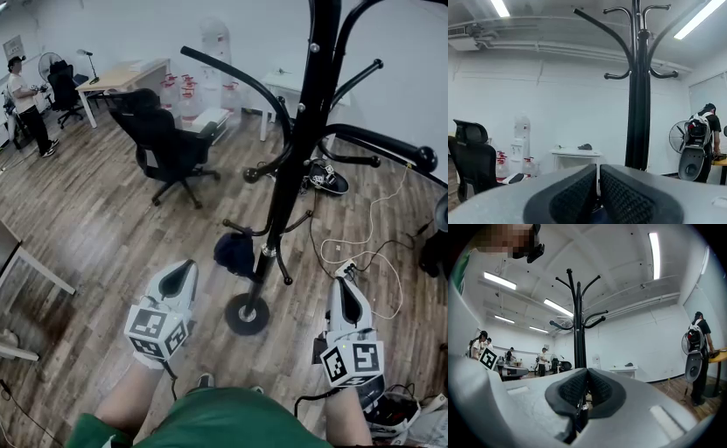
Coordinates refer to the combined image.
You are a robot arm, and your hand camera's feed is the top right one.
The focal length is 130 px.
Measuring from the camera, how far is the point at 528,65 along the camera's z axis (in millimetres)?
2886

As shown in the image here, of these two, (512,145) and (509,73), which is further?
(509,73)

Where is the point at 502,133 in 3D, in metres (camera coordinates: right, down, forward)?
(-1.893, 0.504, 2.610)

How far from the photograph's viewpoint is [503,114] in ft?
8.753

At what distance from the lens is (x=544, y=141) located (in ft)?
8.863

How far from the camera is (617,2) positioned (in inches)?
86.76

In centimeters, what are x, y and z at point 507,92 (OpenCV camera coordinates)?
(-186.9, -41.9, 274.2)

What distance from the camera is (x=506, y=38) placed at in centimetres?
252.1

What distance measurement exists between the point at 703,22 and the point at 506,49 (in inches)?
192.63

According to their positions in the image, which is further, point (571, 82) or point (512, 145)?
point (571, 82)

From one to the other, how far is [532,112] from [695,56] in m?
4.502

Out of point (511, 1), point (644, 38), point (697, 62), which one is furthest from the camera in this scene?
point (697, 62)

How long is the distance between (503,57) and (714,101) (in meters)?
5.230

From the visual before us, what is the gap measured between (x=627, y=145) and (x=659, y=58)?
137.29 inches

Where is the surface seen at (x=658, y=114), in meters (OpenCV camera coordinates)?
(1.778, 0.096, 2.970)

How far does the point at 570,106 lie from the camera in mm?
2849

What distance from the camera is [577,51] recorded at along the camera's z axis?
101.92 inches

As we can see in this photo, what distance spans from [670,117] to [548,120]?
298.9 cm

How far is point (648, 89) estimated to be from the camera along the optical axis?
0.299 metres

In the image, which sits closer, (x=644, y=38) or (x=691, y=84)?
(x=644, y=38)

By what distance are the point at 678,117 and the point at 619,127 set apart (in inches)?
66.53

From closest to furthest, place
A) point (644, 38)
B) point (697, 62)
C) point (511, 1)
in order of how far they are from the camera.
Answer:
point (644, 38), point (511, 1), point (697, 62)

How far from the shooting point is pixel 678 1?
176.5 cm
